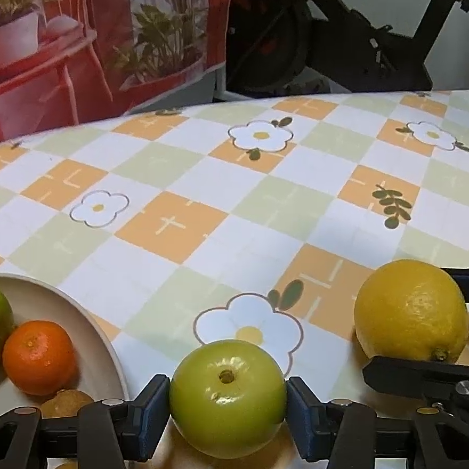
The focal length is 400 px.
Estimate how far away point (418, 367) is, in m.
0.146
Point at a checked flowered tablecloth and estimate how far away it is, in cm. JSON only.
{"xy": [180, 228], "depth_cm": 26.1}
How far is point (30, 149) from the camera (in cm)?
33.8
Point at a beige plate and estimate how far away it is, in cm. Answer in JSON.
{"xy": [85, 328], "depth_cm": 18.5}
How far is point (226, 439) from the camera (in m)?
0.131
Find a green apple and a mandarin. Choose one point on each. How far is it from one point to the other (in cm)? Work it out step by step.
Green apple: pixel (227, 398), depth ≈ 13.3 cm
Mandarin: pixel (39, 357), depth ≈ 16.8 cm
Gap across the image ≈ 8.6 cm
Depth gap = 16.8 − 13.3 = 3.5 cm
Straight-line distance = √(gap across the image² + depth gap²) = √(8.6² + 3.5²) = 9.3 cm
